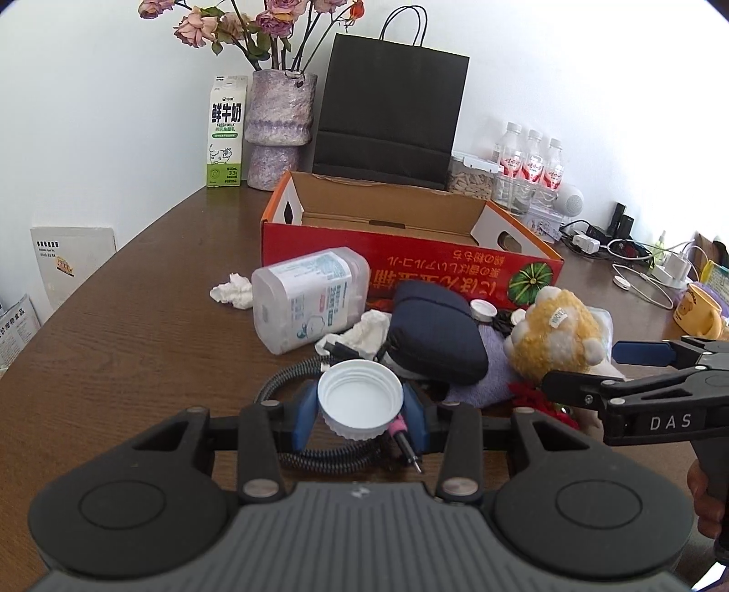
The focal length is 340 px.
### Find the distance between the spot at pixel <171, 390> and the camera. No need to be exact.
21 cm

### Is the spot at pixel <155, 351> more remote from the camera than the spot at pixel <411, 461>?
yes

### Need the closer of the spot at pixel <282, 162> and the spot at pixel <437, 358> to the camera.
the spot at pixel <437, 358>

